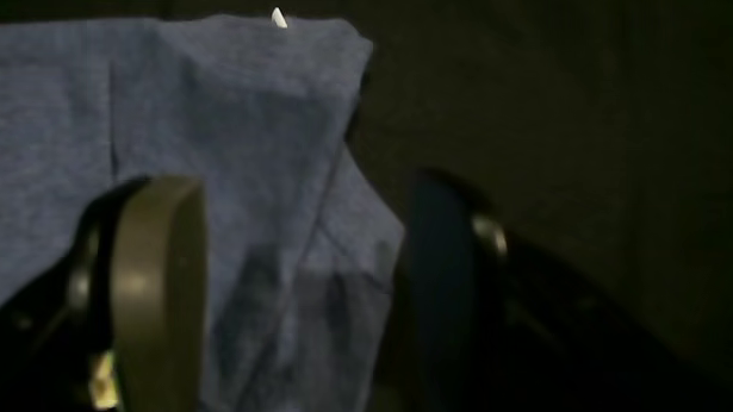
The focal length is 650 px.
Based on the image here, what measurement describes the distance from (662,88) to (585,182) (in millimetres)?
72

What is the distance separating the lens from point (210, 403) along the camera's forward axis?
0.761 feet

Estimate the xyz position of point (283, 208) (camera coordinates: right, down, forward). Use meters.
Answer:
(-0.034, 0.001, 0.257)

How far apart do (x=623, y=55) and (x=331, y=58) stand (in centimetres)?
16.3

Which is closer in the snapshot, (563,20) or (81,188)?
(81,188)

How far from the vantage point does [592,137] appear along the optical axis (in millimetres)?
320

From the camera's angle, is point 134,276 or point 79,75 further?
point 79,75

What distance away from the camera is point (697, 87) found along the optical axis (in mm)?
345

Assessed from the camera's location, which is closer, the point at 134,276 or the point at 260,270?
the point at 134,276

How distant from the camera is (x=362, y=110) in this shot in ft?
0.973

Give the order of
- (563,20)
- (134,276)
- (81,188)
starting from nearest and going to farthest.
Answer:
(134,276) → (81,188) → (563,20)

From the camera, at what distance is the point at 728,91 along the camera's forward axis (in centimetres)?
34.8

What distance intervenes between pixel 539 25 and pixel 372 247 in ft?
0.493

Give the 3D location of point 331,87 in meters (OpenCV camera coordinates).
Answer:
(-0.014, -0.046, 0.258)

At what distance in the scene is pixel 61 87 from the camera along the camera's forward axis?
0.255 meters

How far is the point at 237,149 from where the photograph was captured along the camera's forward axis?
10.16 inches

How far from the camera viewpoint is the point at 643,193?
31.5 cm

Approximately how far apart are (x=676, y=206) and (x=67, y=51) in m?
0.277

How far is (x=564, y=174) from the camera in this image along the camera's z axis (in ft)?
1.013

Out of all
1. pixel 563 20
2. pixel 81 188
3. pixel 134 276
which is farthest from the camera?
pixel 563 20

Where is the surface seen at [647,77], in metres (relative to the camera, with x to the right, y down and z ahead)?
(0.137, -0.063, 0.340)

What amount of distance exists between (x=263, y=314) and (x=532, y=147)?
0.483ft

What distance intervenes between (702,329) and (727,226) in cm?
5.4
